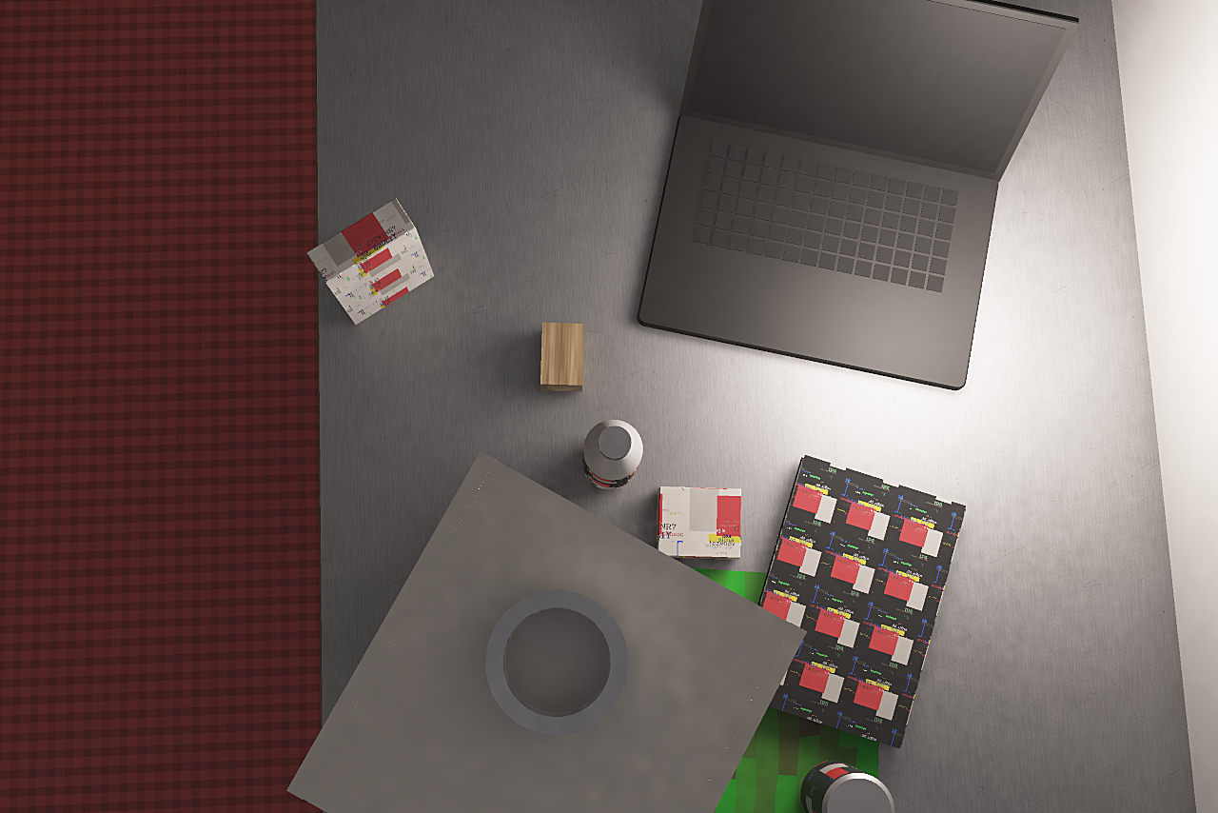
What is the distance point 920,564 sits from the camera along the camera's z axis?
1358 millimetres

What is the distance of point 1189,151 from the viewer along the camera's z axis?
1315mm

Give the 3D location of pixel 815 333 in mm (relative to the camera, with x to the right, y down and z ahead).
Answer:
(212, -75, 1404)

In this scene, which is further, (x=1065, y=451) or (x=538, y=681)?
(x=1065, y=451)

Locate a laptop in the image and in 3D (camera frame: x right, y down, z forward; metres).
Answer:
(845, 176), at (0.248, -0.241, 1.430)

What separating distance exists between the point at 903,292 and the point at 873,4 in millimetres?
297

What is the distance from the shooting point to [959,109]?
4.482ft

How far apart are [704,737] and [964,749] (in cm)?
46.1

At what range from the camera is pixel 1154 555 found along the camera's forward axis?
1390mm

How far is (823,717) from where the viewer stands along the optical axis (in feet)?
4.371

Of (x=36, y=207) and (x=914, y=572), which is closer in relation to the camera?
(x=914, y=572)

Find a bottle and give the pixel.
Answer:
[612, 454]

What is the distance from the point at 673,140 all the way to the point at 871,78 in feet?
0.712

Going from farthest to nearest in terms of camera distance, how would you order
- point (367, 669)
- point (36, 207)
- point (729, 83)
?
point (36, 207) > point (729, 83) > point (367, 669)

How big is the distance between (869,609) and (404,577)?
463mm

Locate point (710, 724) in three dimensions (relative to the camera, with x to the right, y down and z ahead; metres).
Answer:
(0.075, 0.234, 1.004)

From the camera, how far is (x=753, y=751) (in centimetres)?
134.7

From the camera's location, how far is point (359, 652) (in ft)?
4.434

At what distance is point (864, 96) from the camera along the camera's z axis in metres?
1.374
